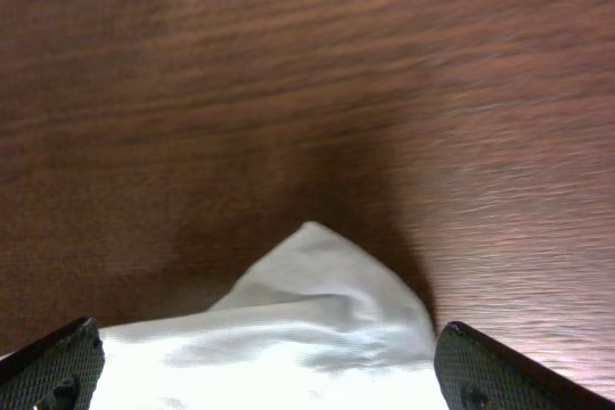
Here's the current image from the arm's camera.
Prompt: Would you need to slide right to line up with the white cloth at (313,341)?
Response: Yes.

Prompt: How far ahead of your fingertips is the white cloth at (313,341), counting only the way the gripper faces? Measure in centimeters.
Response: 0.9

